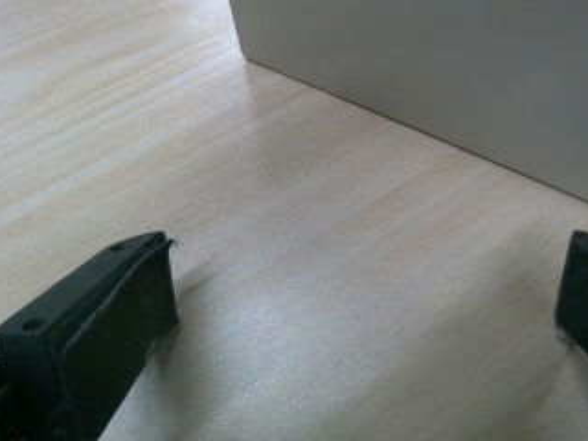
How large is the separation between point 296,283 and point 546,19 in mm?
81

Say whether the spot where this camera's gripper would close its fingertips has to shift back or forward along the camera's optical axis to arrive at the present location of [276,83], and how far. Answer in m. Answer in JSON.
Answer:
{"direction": "forward", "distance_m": 0.022}

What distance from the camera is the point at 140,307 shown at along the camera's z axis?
0.076m

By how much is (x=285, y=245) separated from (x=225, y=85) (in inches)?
2.47

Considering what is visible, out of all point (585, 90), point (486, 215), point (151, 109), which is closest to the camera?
point (585, 90)

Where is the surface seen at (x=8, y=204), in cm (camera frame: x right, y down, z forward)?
(-8.2, -0.4, 12.0)

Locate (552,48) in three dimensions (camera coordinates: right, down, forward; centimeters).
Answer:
(5.5, -3.7, 8.0)

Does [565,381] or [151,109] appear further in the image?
[151,109]

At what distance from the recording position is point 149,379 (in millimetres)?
95

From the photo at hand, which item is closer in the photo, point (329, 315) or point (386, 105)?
point (329, 315)

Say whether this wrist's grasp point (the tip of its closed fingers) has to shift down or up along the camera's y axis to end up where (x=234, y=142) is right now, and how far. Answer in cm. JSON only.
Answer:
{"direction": "up", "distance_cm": 3.2}

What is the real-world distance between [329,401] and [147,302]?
0.045 meters

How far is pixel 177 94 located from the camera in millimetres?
135

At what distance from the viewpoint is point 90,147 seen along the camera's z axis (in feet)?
0.418

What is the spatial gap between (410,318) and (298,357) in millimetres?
29

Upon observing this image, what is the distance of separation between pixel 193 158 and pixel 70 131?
0.042 metres

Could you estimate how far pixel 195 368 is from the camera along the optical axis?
0.095 metres

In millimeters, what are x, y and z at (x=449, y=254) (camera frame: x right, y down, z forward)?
(41, 9, 103)

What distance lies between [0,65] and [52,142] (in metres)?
0.044

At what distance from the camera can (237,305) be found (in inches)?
3.99

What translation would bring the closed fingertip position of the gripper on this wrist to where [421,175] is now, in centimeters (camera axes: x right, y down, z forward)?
(1.9, -2.1, 0.2)

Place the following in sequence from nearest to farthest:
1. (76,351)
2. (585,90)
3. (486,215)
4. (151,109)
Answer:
(76,351), (585,90), (486,215), (151,109)

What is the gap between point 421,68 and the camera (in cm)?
10.3

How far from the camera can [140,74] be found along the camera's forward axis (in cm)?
14.0

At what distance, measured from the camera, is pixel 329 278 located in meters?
0.103

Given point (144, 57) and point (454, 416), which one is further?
point (144, 57)

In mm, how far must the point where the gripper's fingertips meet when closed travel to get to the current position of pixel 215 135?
56
